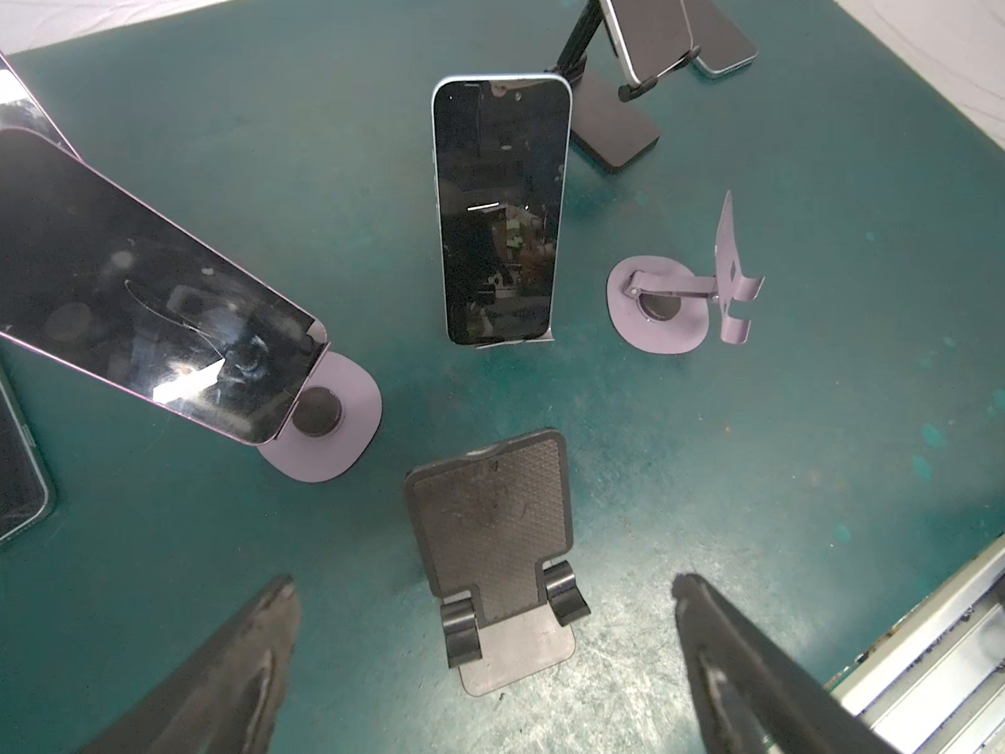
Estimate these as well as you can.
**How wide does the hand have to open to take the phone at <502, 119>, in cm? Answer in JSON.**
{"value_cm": 7.0}

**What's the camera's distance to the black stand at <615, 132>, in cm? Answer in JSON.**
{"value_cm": 39.6}

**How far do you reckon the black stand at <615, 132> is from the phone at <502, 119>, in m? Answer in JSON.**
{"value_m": 0.233}

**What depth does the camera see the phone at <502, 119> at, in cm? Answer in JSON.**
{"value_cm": 21.3}

